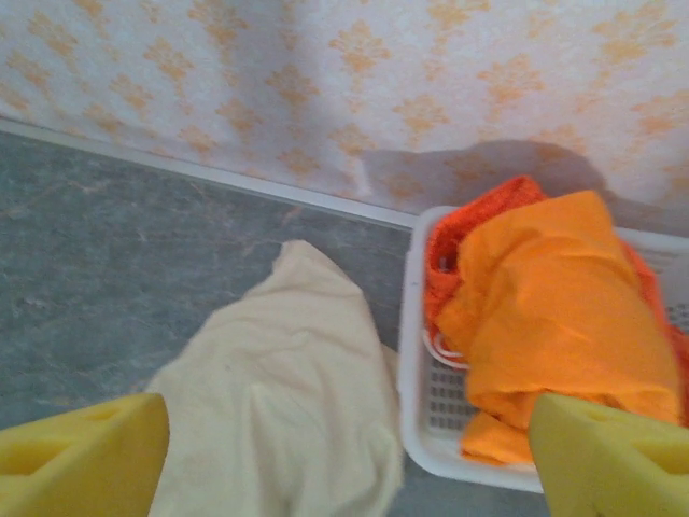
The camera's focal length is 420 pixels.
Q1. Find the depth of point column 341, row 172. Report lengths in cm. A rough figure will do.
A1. 56 cm or so.

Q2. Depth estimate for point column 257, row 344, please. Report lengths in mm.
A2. Close to 439 mm.

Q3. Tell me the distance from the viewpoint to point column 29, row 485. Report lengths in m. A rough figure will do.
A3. Looks like 0.06 m.

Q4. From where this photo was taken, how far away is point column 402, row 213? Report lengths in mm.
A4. I'd estimate 585 mm.

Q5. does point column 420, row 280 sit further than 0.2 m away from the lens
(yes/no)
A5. yes

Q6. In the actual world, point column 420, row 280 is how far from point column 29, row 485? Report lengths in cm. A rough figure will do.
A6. About 38 cm, straight-line.

